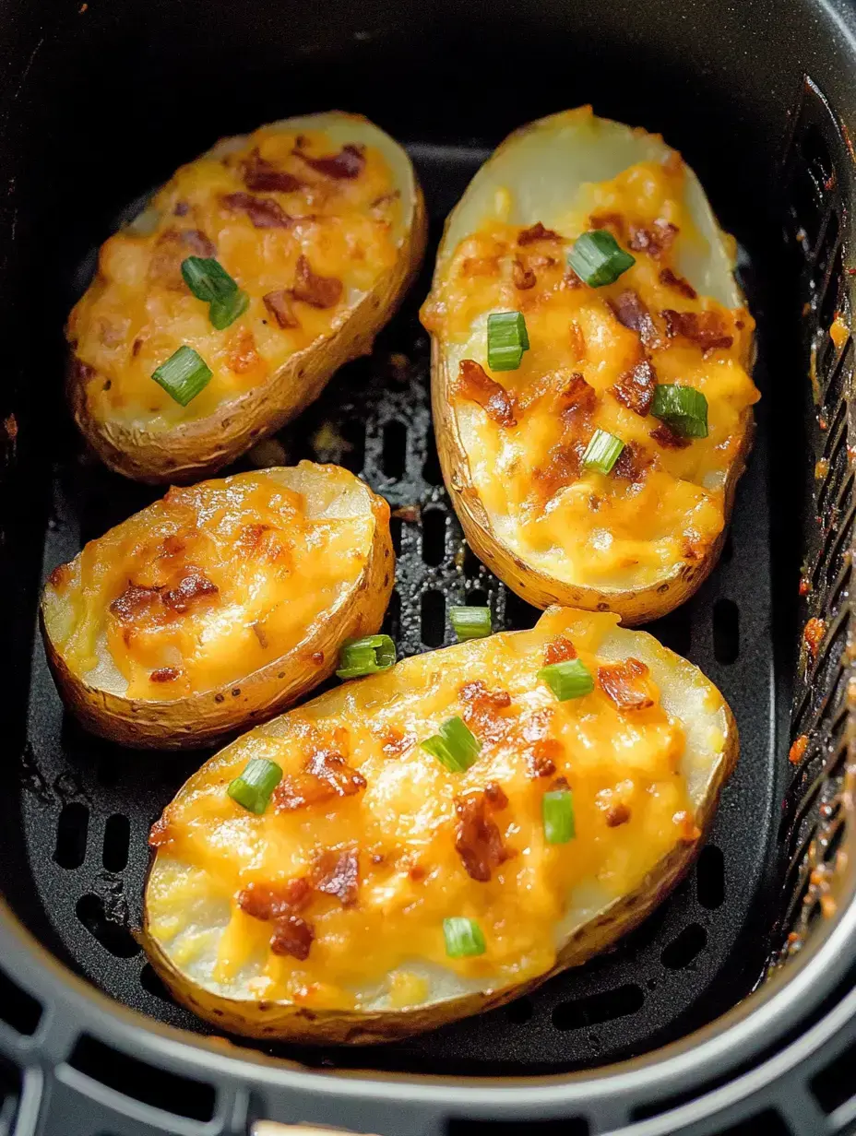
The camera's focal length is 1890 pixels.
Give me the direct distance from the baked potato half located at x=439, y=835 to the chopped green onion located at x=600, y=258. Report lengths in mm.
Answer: 121 mm or so.
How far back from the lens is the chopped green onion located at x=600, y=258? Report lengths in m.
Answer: Roughly 0.376 m from the viewpoint.
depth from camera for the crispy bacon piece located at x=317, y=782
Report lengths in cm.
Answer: About 34.1 cm from the camera.
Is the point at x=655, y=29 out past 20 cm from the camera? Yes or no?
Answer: Yes
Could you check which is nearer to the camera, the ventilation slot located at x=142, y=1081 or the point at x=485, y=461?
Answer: Closer: the ventilation slot located at x=142, y=1081
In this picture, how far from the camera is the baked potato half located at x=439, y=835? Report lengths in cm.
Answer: Roughly 33.2 cm from the viewpoint.
